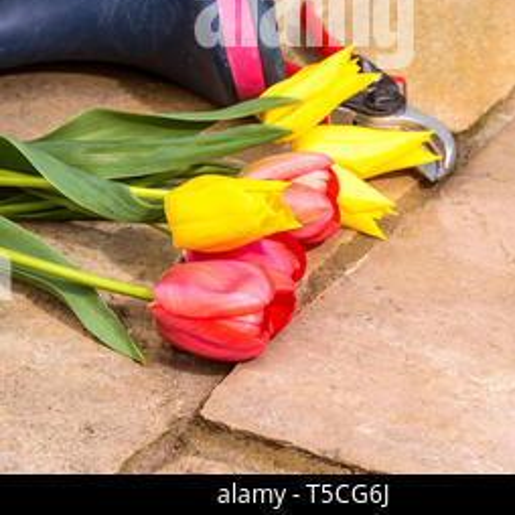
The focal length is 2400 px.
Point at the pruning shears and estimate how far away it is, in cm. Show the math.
Position in the image: (382, 102)
Edges: (301, 23), (451, 169)
Size in pixels = sqrt((451 - 301)^2 + (169 - 23)^2) = 209 px
Real size: about 11.6 cm
Depth = focal length * real size / size in pixels = 2400 * 11.6 / 209 = 133.2 cm
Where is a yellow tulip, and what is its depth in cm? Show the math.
Position in the image: (368, 149)
Edges: (292, 142), (436, 157)
Size in pixels = sqrt((436 - 292)^2 + (157 - 142)^2) = 145 px
Real size: about 7.5 cm
Depth = focal length * real size / size in pixels = 2400 * 7.5 / 145 = 124.1 cm
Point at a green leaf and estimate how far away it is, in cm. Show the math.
Position in the image: (153, 122)
Edges: (35, 140), (295, 100)
Size in pixels = sqrt((295 - 35)^2 + (140 - 100)^2) = 263 px
Real size: about 13.7 cm
Depth = focal length * real size / size in pixels = 2400 * 13.7 / 263 = 125.0 cm
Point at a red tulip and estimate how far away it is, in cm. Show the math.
Position in the image: (224, 307)
Edges: (151, 309), (295, 305)
Size in pixels = sqrt((295 - 151)^2 + (309 - 305)^2) = 144 px
Real size: about 6.8 cm
Depth = focal length * real size / size in pixels = 2400 * 6.8 / 144 = 113.3 cm
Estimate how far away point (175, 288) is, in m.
1.137
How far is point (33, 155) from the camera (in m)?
1.199
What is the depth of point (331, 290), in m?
1.235
